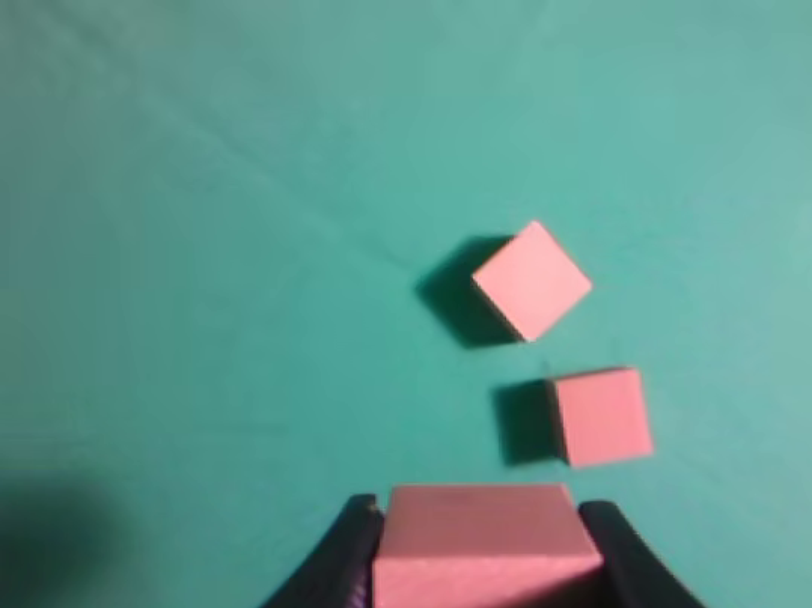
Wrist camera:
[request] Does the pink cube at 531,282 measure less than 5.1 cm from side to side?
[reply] yes
